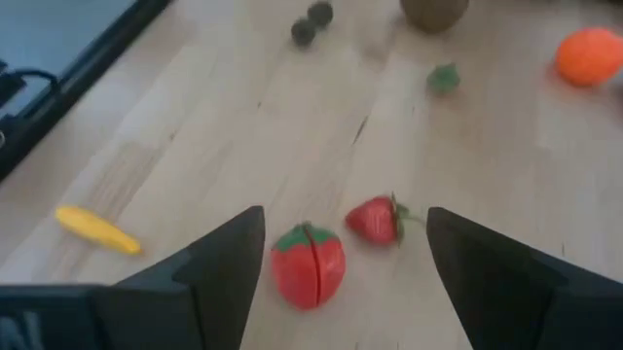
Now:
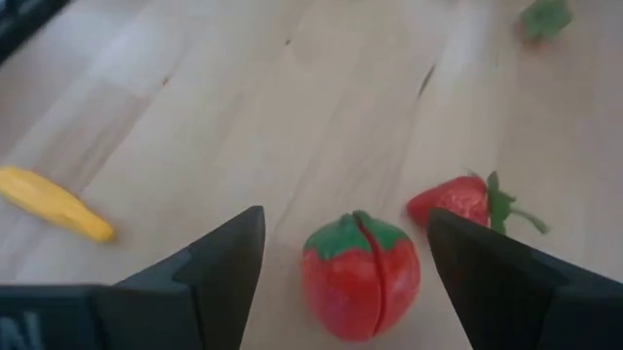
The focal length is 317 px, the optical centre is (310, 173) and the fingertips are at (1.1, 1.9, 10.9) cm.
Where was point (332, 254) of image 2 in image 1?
[288, 249]
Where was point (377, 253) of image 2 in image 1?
[313, 246]
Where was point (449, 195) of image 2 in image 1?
[367, 209]
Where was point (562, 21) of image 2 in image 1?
[455, 81]
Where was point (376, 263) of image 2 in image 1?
[313, 253]
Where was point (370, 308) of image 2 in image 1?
[309, 281]
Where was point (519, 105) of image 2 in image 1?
[428, 143]
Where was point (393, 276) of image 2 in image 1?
[325, 262]
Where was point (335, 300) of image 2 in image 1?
[288, 279]
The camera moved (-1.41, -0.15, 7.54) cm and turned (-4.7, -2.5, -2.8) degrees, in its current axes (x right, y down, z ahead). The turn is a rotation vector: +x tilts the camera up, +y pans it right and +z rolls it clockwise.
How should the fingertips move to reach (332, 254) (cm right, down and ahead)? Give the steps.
Same point in image 1: (288, 249)
Lens distortion: small
With the camera's turn undone = (288, 249) rotated by (4.7, 2.5, 2.8) degrees = (299, 221)
Disparity in x = 299 - 332 = -33 px
Pixels from centre = 299 - 310 = -11 px
Depth = (focal length · move right - pixels from centre · move ahead) / disparity = (317 · (-1.41) - (-11) · 7.54) / (-33) = (-446.97 - (-82.94)) / (-33) = -364.03 / (-33) = 11.0 cm
Right of the camera = (x - centre x) · depth / focal length = (332 - 310) · 11.0 / 317 = 0.8 cm
Down from the camera = (y - centre y) · depth / focal length = (254 - 173) · 11.0 / 317 = 2.8 cm
From the fingertips = (right, down, depth) - fingertips = (0.8, 2.8, 11.0) - (1.1, 1.9, 10.9) = (-0.3, 0.9, 0.1) cm
Would closing now pinch that exact spot? yes
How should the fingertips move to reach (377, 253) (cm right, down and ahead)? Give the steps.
Same point in image 1: (313, 246)
Lens distortion: small
With the camera's turn undone = (313, 246) rotated by (4.7, 2.5, 2.8) degrees = (324, 220)
Disparity in x = 324 - 377 = -53 px
Pixels from centre = 324 - 310 = 14 px
Depth = (focal length · move right - pixels from centre · move ahead) / disparity = (317 · (-1.41) - 14 · 7.54) / (-53) = (-446.97 - 105.56) / (-53) = -552.53 / (-53) = 10.4 cm
Right of the camera = (x - centre x) · depth / focal length = (377 - 310) · 10.4 / 317 = 2.2 cm
Down from the camera = (y - centre y) · depth / focal length = (253 - 173) · 10.4 / 317 = 2.6 cm
From the fingertips = (right, down, depth) - fingertips = (2.2, 2.6, 10.4) - (1.1, 1.9, 10.9) = (1.1, 0.7, -0.5) cm
Would closing now pinch that exact spot? yes
